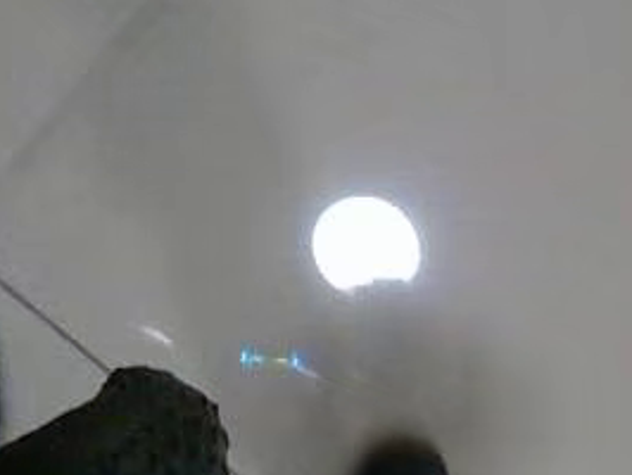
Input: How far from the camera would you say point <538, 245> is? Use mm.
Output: approx. 614 millimeters
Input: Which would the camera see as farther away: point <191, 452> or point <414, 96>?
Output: point <414, 96>
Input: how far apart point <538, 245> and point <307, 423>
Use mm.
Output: approx. 191 millimeters
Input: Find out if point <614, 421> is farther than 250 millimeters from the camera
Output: yes
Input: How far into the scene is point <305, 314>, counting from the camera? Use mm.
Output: approx. 628 millimeters
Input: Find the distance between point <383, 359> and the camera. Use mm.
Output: approx. 621 millimeters
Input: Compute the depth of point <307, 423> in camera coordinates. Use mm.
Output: approx. 626 millimeters
